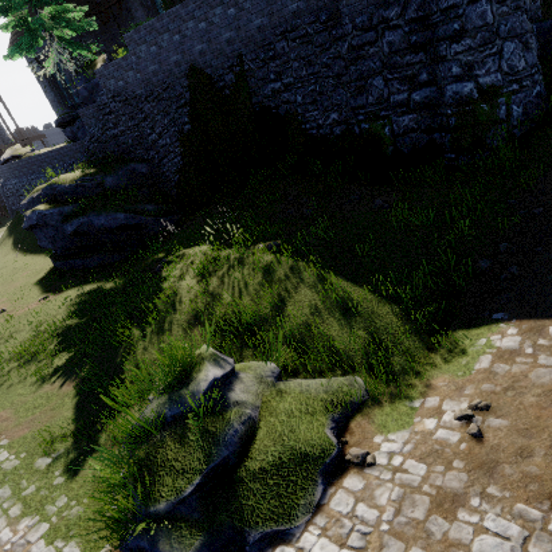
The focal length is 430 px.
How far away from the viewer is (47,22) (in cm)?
2328

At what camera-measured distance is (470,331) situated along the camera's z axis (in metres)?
7.54

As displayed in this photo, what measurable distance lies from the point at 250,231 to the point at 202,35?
8210mm

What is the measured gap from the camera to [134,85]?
2061 cm

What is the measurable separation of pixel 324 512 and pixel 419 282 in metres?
5.19

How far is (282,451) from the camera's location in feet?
20.0

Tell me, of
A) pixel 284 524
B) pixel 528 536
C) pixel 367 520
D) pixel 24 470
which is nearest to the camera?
pixel 528 536

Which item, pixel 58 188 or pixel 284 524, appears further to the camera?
pixel 58 188

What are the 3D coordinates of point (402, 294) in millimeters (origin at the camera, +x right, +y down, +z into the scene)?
(2656, 423, 8743)

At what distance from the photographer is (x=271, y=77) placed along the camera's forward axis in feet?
51.5

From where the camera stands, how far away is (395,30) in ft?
40.4

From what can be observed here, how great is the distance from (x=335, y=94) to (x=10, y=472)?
1318cm

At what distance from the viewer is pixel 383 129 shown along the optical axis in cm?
1337

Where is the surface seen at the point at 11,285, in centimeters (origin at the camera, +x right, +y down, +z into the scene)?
(-1298, 70, 2315)

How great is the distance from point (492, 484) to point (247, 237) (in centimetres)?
918

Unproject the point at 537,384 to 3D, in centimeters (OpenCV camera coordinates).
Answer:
(382, 158, 571)

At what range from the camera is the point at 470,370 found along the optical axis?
21.8ft

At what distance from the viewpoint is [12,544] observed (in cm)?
699

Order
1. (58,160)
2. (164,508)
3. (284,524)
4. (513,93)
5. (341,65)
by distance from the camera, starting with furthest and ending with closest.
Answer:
(58,160), (341,65), (513,93), (164,508), (284,524)

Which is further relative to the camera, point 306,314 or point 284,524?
point 306,314

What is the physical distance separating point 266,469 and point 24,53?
84.6 ft

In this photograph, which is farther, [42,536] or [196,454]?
[42,536]

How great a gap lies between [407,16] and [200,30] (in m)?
8.05
